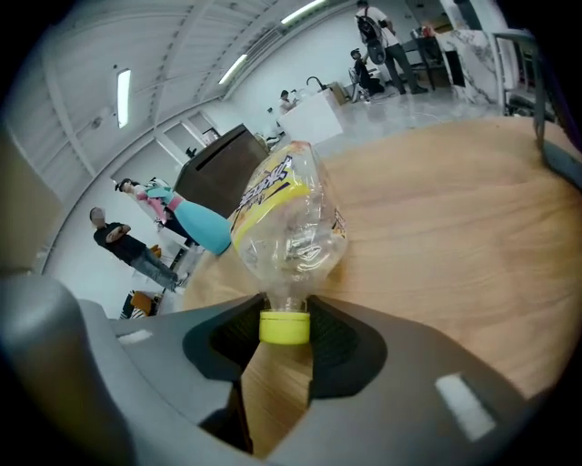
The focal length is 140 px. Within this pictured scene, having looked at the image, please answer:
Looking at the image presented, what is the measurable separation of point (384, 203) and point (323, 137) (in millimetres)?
1939

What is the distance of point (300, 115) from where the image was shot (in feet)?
4.75

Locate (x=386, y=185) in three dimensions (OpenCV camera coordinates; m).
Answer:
(0.109, -0.049, 0.133)

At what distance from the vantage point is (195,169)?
74.5 centimetres

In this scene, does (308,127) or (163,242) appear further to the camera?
(163,242)

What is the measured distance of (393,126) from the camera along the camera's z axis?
0.95 m

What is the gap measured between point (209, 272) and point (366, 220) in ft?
1.01

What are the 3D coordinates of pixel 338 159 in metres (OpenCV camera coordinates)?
(0.087, -0.123, 0.223)

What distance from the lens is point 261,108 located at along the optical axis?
3.87 m

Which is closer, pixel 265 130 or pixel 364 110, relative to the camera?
pixel 364 110

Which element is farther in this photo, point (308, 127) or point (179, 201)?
point (308, 127)

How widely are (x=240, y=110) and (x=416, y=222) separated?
20.340ft

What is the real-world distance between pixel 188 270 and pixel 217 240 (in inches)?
85.87

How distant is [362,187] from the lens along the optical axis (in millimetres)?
152

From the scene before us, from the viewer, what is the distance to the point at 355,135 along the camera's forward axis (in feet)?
4.08

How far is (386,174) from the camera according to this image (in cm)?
14.0

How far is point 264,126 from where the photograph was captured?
440.2cm
